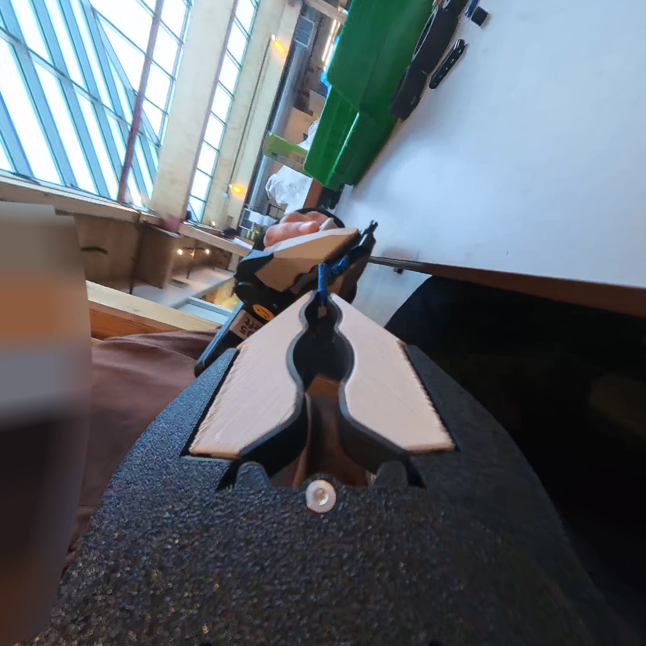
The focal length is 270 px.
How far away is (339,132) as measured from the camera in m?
0.530

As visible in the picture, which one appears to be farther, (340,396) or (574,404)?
(574,404)

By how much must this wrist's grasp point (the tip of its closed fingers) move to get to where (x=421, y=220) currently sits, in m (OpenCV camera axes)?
(0.068, -0.056, 0.032)

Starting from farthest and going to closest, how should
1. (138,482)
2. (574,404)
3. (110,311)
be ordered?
(110,311) → (574,404) → (138,482)

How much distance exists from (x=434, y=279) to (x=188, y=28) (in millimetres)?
6397

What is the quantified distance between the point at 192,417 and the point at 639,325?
36.0cm

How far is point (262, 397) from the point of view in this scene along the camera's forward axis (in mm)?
77

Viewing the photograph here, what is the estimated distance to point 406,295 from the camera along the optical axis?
0.497 m

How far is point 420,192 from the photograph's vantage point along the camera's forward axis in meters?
0.203

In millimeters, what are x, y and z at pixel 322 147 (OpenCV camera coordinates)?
(-2, -342, 527)

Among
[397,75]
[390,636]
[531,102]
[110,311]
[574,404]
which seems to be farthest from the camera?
[110,311]

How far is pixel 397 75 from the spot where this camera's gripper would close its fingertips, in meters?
0.375

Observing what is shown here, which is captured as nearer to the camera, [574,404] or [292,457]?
[292,457]

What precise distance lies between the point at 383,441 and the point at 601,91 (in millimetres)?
131

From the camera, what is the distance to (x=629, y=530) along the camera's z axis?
136 millimetres

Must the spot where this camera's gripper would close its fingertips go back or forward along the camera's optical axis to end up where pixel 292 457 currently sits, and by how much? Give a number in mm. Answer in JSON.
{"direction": "back", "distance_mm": 77}

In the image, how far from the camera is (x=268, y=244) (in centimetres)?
23.9

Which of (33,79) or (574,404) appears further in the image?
(33,79)

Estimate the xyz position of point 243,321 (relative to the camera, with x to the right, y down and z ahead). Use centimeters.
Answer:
(-7.8, -0.2, 26.8)

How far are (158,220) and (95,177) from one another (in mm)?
1185

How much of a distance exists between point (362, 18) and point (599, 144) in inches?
15.81

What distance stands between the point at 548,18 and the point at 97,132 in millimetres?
6877

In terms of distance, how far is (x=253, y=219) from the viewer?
449.7cm

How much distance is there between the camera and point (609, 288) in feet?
0.227

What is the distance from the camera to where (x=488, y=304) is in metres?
0.279

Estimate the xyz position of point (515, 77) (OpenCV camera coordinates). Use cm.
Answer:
(9.7, -12.3, 13.6)

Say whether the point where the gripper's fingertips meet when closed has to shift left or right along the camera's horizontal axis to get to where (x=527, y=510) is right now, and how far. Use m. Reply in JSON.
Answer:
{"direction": "right", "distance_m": 0.041}
